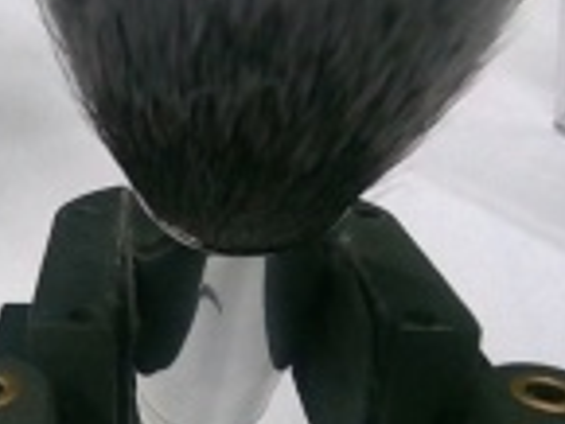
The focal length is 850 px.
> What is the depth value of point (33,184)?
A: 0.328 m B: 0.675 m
A
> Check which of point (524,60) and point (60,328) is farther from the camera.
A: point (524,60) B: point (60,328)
A
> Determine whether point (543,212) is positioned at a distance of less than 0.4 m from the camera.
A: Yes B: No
A
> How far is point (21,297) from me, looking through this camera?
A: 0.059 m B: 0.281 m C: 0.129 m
B
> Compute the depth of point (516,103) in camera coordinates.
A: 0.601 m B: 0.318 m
B
